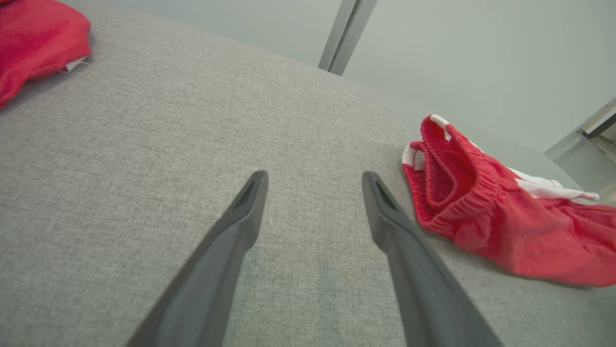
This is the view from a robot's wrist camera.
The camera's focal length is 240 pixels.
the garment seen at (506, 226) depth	16.8 centimeters
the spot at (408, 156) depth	23.3 centimeters
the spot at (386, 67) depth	66.7 centimeters
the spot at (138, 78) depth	20.2 centimeters
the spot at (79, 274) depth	10.6 centimeters
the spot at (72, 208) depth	12.1 centimeters
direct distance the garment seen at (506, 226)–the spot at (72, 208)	27.7 centimeters
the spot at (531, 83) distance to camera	71.1 centimeters
